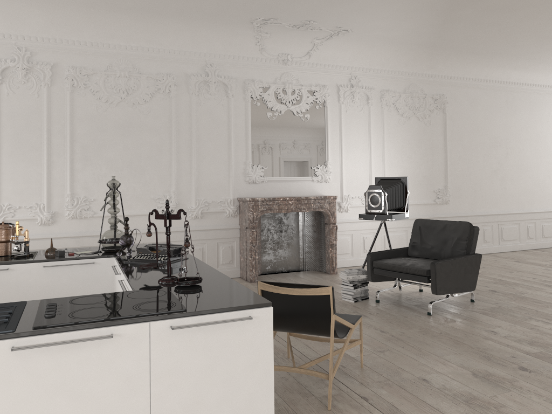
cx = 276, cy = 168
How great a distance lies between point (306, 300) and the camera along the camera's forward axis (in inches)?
128

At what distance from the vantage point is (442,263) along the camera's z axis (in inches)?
203

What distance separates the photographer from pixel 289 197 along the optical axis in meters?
7.35

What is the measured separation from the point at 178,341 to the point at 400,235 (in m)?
7.03

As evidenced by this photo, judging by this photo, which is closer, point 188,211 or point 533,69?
point 188,211

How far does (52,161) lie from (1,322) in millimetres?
4851

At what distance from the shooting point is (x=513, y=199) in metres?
9.74

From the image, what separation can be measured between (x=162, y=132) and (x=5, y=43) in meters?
2.31

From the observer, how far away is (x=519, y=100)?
32.5 feet

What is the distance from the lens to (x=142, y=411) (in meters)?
2.03

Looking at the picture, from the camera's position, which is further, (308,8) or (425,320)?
(308,8)

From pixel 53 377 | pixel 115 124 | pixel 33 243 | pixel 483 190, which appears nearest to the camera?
pixel 53 377

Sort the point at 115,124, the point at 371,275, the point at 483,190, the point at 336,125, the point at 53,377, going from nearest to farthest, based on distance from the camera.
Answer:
the point at 53,377 < the point at 371,275 < the point at 115,124 < the point at 336,125 < the point at 483,190

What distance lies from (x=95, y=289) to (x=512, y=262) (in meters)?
7.23

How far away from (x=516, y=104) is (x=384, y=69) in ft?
10.8

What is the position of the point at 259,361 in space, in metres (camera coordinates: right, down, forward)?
(-0.08, 0.91, 2.25)

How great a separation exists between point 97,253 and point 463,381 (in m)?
3.05

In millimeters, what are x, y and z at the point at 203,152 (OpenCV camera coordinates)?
(-1104, -253, 7256)

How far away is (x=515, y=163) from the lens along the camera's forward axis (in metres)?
9.80

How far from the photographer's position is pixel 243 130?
24.7ft

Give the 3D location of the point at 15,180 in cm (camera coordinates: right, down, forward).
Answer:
(-342, 16, 626)

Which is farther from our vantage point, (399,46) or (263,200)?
(399,46)

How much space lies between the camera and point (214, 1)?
6.16 meters
